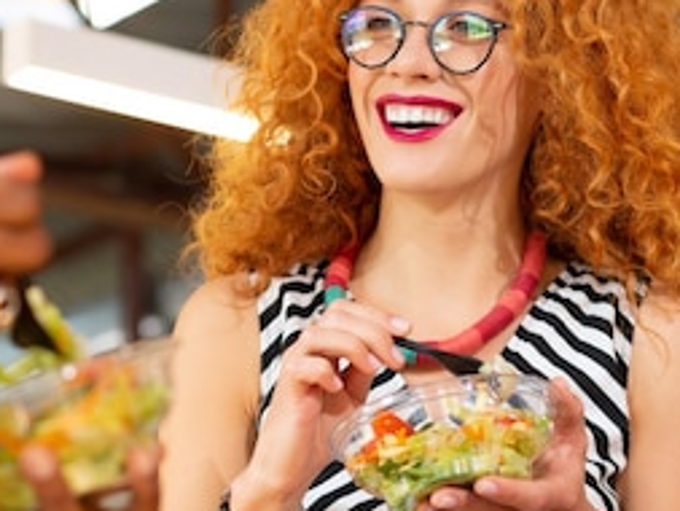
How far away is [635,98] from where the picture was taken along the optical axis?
274 cm

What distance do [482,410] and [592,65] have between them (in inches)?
29.9

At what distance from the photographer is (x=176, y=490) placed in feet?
8.38

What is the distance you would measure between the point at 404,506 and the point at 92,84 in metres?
3.03

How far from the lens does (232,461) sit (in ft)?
8.44

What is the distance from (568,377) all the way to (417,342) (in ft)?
0.70

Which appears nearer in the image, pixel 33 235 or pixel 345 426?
pixel 33 235

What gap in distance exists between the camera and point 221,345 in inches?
104

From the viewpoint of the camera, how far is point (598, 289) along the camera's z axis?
269 cm

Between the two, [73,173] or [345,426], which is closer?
[345,426]

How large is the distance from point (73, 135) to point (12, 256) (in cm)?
1236

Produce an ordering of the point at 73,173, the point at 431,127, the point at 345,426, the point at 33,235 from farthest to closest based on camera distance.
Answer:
the point at 73,173
the point at 431,127
the point at 345,426
the point at 33,235

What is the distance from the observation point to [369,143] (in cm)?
263

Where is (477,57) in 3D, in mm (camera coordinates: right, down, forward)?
(159, -230, 2623)

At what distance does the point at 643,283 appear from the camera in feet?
8.90

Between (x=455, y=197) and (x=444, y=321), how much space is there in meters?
0.15

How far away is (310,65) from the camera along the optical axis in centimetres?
279

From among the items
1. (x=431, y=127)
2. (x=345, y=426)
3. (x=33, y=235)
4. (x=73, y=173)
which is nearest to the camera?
(x=33, y=235)

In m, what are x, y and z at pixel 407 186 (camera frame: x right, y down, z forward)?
(0.08, -0.08, 2.60)

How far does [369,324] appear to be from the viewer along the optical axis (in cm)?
226

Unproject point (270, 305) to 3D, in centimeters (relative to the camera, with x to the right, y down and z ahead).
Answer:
(-8, 6, 269)

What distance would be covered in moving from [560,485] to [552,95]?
0.75 meters
